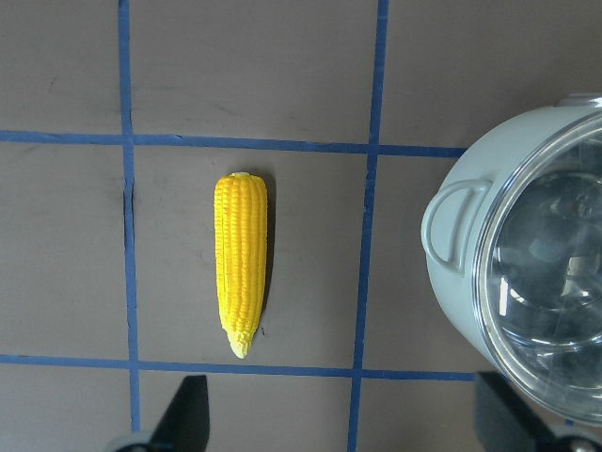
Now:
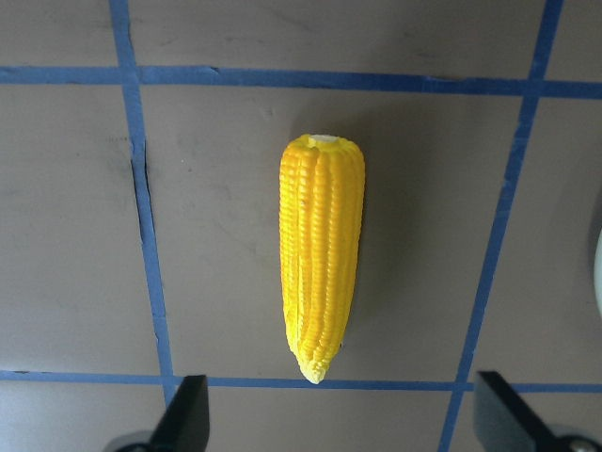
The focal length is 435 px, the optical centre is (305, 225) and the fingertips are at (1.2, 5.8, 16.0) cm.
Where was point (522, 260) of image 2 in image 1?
[386, 265]
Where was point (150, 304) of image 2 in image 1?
[125, 298]
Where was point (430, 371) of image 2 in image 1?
[333, 358]
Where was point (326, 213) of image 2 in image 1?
[240, 216]
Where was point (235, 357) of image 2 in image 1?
[186, 344]
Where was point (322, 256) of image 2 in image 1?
[238, 245]
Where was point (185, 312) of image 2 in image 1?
[151, 304]
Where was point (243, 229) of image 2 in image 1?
[193, 240]
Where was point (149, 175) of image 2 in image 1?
[133, 202]
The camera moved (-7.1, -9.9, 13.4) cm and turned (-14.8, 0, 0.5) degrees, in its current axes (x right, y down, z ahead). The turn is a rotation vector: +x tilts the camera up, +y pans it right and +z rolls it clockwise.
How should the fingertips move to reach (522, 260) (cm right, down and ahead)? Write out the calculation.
Same point in image 1: (386, 265)
Lens distortion: small
With the camera's turn undone = (386, 265) rotated by (14.8, 0, -0.5) degrees = (387, 151)
Parallax in x = 387 - 522 = -135 px
Pixels from centre = 387 - 305 = 82 px
Depth = (focal length * move right - pixels from centre * move ahead) / parallax = (435 * (-7.1) - 82 * 13.4) / (-135) = (-3088.5 - 1098.8) / (-135) = -4187.3 / (-135) = 31.0 cm
Right of the camera = (x - centre x) * depth / focal length = (522 - 305) * 31.0 / 435 = 15.5 cm
Down from the camera = (y - centre y) * depth / focal length = (260 - 225) * 31.0 / 435 = 2.5 cm
From the fingertips = (right, down, depth) - fingertips = (15.5, 2.5, 31.0) - (1.2, 5.8, 16.0) = (14.3, -3.3, 15.0) cm
Between the fingers? no
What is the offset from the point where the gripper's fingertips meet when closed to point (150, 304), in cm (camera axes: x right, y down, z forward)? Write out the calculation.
Same point in image 1: (125, 298)
Lens distortion: small
With the camera's turn undone = (125, 298) rotated by (14.8, 0, -0.5) degrees = (127, 186)
Parallax in y = 186 - 304 = -118 px
Pixels from centre = 186 - 225 = -39 px
Depth = (focal length * move down - pixels from centre * move ahead) / parallax = (435 * (-9.9) - (-39) * 13.4) / (-118) = (-4306.5 - (-522.6)) / (-118) = -3783.9 / (-118) = 32.1 cm
Right of the camera = (x - centre x) * depth / focal length = (150 - 305) * 32.1 / 435 = -11.4 cm
Down from the camera = (y - centre y) * depth / focal length = (304 - 225) * 32.1 / 435 = 5.8 cm
From the fingertips = (right, down, depth) - fingertips = (-11.4, 5.8, 32.1) - (1.2, 5.8, 16.0) = (-12.6, 0.0, 16.1) cm
Between the fingers? no
